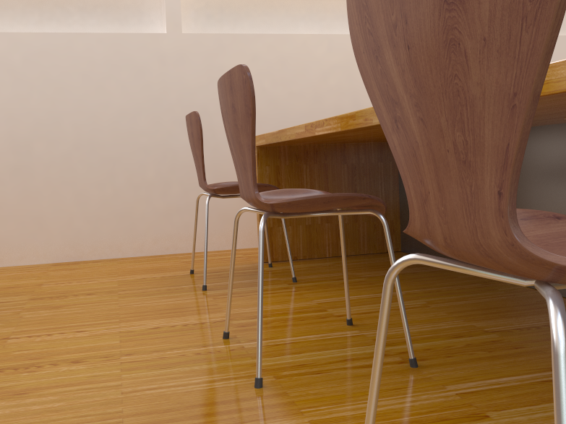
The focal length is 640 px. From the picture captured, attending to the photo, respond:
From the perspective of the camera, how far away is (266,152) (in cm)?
304

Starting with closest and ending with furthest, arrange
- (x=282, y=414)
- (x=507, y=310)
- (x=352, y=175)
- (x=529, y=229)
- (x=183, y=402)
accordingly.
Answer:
(x=529, y=229) → (x=282, y=414) → (x=183, y=402) → (x=507, y=310) → (x=352, y=175)

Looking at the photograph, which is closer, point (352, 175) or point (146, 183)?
point (352, 175)

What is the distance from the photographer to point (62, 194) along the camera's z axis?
11.0 feet

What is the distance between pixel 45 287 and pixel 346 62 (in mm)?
2092

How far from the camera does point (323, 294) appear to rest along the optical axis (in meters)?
2.29

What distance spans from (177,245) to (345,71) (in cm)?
140

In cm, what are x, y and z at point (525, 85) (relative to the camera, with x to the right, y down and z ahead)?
(18, -9, 47)

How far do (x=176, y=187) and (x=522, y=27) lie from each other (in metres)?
3.15

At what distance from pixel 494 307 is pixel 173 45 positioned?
228 cm

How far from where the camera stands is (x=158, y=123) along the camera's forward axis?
347cm

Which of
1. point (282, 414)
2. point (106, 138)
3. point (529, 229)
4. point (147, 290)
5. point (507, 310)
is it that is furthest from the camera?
point (106, 138)

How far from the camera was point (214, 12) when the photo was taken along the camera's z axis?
3728 mm

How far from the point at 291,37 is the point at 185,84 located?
0.67 m

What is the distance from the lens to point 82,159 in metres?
3.38

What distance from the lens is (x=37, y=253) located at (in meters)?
3.36

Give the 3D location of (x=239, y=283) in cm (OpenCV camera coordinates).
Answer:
(-17, 29, 257)

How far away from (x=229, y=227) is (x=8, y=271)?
3.82ft

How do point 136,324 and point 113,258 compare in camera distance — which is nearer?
point 136,324

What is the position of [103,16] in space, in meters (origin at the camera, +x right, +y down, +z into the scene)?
(-1.01, -1.10, 3.57)

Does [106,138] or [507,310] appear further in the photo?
[106,138]

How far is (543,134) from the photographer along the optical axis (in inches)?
83.7

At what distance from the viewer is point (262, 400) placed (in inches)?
50.8
